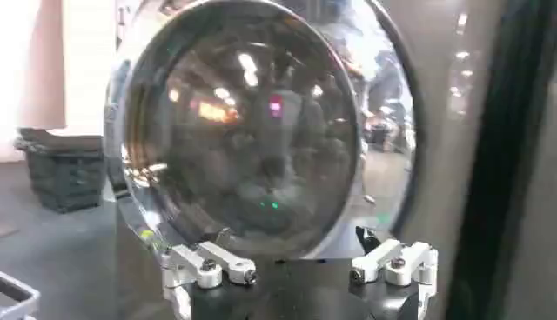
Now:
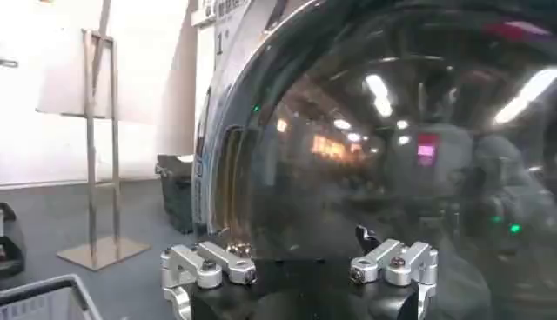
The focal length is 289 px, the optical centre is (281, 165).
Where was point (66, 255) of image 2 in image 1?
out of view
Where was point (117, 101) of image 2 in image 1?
out of view
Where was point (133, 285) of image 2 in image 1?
[4, 262]
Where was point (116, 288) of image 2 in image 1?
out of view
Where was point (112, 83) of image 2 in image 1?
out of view
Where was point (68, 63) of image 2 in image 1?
out of view
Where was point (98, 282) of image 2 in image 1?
out of view
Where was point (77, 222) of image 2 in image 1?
out of view
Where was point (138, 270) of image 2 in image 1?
[7, 248]
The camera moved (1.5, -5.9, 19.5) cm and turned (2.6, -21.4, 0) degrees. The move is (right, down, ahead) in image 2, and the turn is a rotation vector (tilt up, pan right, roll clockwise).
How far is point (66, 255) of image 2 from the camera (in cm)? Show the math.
In image 1: out of view, so can't triangulate
Depth by eye ≈ 128.6 cm
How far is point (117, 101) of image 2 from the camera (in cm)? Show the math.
In image 1: out of view, so can't triangulate
Depth by eye ≈ 149.2 cm
